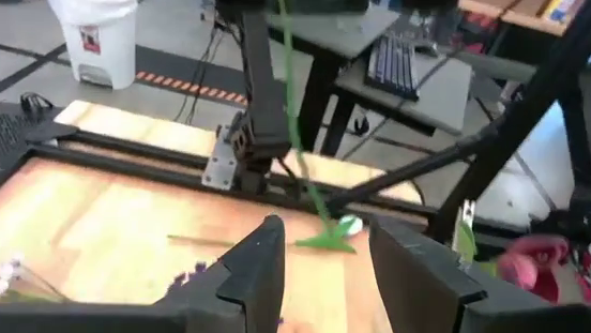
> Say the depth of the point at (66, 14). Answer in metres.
around 1.924 metres
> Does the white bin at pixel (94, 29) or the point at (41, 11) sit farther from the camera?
the point at (41, 11)
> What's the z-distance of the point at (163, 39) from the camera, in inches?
around 114.8 inches
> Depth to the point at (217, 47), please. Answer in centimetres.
around 305.6 centimetres
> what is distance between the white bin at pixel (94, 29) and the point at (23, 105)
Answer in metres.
around 1.143 metres
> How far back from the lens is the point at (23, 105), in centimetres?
around 105.2 centimetres
